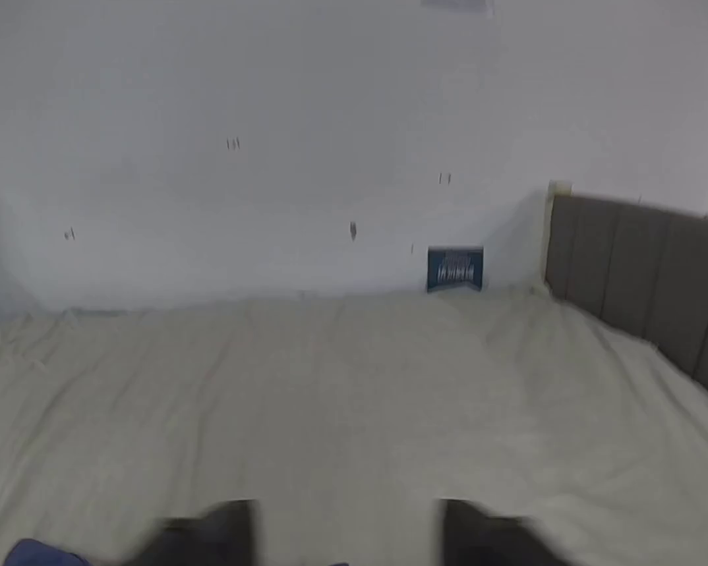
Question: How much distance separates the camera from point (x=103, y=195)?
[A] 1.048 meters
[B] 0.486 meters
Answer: [A]

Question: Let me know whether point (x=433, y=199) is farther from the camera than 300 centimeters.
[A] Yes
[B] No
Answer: [B]

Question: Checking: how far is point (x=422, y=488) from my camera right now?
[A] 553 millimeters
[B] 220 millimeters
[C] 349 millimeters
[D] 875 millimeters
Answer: [C]

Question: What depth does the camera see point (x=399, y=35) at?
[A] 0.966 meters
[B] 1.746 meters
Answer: [A]

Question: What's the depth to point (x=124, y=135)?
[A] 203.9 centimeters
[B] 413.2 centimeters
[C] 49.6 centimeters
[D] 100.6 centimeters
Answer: [D]

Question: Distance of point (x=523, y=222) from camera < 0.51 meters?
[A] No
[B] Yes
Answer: [A]

